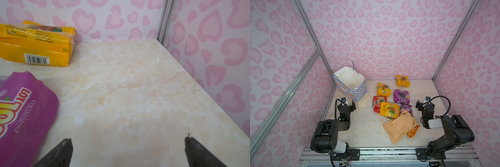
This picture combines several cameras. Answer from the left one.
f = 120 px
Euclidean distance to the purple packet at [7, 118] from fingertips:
139 mm.
